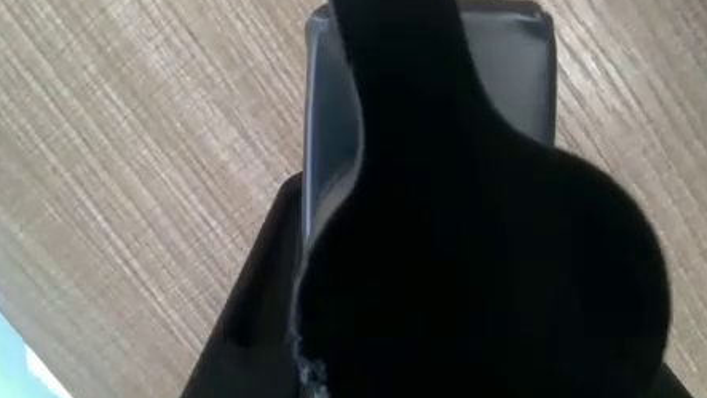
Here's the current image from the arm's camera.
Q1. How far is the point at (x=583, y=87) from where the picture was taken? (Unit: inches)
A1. Around 6.5 in

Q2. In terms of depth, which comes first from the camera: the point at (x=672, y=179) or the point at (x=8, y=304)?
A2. The point at (x=672, y=179)

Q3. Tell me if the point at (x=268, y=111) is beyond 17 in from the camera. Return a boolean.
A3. False

